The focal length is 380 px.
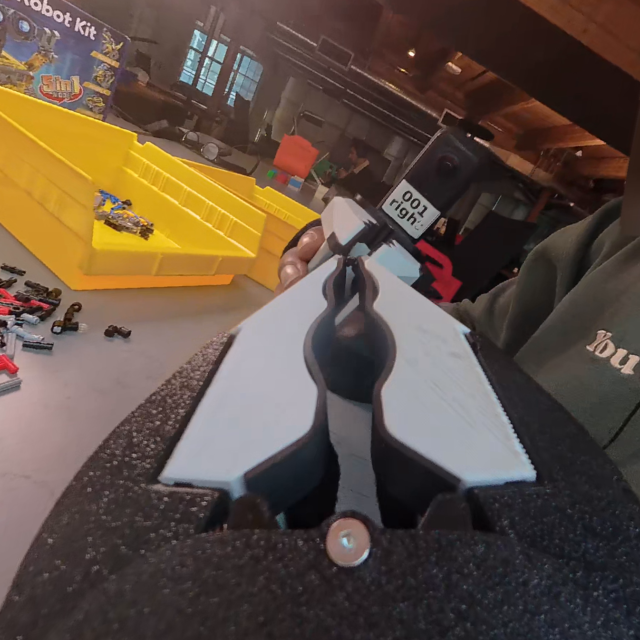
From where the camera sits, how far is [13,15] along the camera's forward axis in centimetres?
51.5

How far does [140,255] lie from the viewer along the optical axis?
359 millimetres

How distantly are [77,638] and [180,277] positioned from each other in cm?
40.9

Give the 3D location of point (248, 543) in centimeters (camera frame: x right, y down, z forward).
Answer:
(-0.9, 3.0, 5.5)

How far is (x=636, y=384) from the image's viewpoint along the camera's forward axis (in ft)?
0.636

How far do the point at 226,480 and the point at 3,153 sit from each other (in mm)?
437

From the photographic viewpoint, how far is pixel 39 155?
1.100 feet

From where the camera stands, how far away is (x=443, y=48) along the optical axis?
14.652 feet

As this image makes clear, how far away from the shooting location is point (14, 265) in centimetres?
35.1

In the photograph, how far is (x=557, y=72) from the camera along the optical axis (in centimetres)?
331.0

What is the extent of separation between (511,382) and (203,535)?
0.064 meters

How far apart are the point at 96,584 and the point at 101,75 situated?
2.594 ft

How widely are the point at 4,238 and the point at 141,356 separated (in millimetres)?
196

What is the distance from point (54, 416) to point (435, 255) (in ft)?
3.708

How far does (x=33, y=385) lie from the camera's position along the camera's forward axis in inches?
9.91

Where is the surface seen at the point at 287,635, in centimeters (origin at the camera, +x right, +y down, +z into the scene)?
(-0.3, 3.6, 4.7)

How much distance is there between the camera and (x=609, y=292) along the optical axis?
0.818 feet

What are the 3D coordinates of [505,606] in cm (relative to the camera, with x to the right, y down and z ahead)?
(2.3, 3.4, 4.6)
